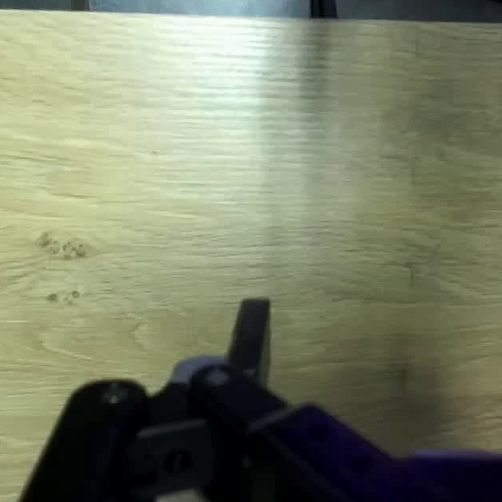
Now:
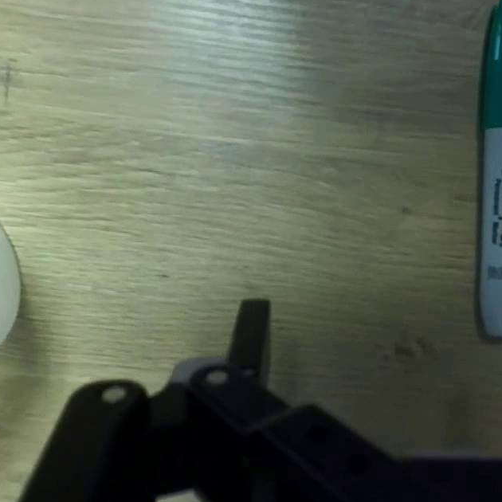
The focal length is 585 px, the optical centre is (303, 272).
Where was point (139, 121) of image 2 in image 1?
[492, 387]
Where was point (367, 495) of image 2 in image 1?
on the gripper
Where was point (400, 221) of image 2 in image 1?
out of view
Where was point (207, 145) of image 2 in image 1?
out of view
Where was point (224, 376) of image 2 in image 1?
on the gripper
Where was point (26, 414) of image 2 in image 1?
out of view
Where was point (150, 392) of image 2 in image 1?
on the gripper
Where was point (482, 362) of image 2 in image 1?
out of view
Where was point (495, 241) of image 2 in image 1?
out of view
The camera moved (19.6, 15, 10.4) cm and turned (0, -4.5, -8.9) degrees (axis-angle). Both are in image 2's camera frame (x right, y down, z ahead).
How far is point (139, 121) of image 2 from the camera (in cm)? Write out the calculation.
In image 1: (492, 387)
Lens distortion: small
With the camera's turn undone = (492, 387) rotated by (0, 4.5, 8.9) degrees = (523, 422)
Parallax in x = 523 − 139 = 384 px
Pixels from centre = 523 − 303 = 220 px
Depth = (focal length × move right − pixels from centre × move ahead) / parallax = (585 × 19.6 − 220 × 10.4) / 384 = (11466 − 2288) / 384 = 9178 / 384 = 23.9 cm
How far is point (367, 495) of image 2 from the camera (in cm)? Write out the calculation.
In image 1: it moves with the camera, so can't triangulate
Depth by eye ≈ 7.8 cm
